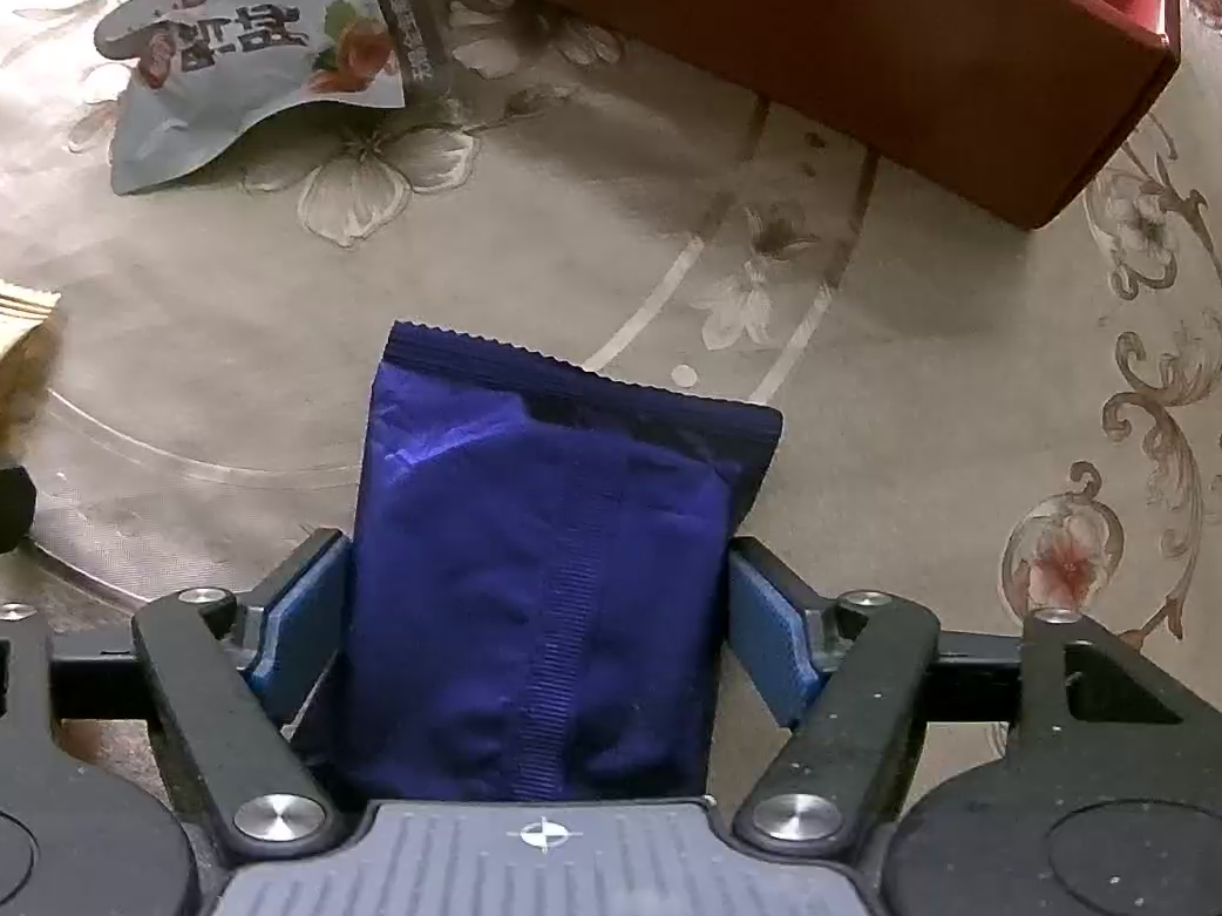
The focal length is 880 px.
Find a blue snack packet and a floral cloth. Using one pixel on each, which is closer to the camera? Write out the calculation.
Blue snack packet: pixel (547, 563), depth ≈ 12.8 cm
Floral cloth: pixel (956, 327), depth ≈ 18.3 cm
Comparison: 12.8 < 18.3
Closer to the camera: blue snack packet
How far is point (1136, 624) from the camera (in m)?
0.154
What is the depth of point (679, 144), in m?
0.201
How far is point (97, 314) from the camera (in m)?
0.180
